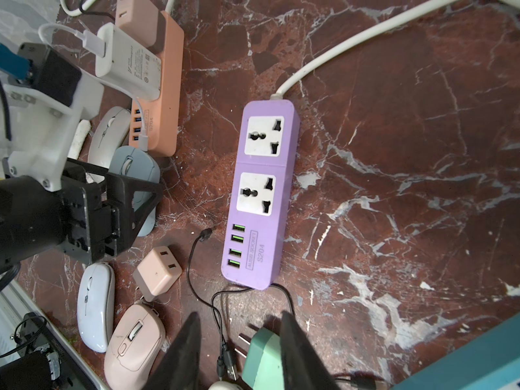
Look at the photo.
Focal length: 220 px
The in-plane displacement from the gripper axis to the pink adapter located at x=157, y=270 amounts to 93 mm to the left and 92 mm down.
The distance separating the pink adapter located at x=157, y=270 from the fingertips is 180 mm.
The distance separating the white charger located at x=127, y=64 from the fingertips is 241 mm.
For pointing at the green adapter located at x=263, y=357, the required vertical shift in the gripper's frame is down.
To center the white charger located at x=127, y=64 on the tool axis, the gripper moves 113 mm to the left and 100 mm up.
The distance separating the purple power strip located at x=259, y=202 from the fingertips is 114 mm.
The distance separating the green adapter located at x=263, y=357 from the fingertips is 125 mm.
